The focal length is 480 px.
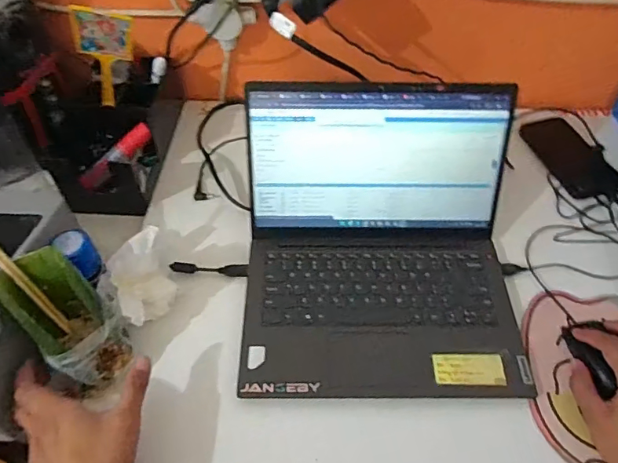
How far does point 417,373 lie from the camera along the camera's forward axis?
0.53m

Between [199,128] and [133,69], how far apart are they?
0.425 feet

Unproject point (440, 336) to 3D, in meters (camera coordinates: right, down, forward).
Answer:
(0.152, 0.121, 0.557)

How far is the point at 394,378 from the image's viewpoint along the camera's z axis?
1.730ft

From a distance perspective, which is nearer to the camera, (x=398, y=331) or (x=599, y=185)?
(x=398, y=331)

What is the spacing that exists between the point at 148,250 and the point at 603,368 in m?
0.53

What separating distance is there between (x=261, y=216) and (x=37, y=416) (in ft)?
1.07

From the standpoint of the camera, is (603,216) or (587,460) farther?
(603,216)

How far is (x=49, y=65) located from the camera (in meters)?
0.71

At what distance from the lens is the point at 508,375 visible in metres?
0.53

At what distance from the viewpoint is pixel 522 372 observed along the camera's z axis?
534mm

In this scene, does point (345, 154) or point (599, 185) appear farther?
point (599, 185)

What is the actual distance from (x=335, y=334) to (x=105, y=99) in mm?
463

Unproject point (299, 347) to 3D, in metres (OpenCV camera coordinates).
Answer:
(-0.011, 0.133, 0.554)

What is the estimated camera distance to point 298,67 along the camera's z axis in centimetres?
79.5

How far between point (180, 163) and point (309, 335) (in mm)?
347

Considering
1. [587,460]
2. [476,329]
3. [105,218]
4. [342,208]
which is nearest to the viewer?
[587,460]

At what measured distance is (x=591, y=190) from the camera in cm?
69.7

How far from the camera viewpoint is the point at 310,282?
1.978 feet

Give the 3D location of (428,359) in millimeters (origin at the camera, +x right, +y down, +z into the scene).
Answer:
(133, 143, 540)

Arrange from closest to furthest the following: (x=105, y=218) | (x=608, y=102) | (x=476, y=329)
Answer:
1. (x=476, y=329)
2. (x=105, y=218)
3. (x=608, y=102)

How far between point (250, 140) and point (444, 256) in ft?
0.95

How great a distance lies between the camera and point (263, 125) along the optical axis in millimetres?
586
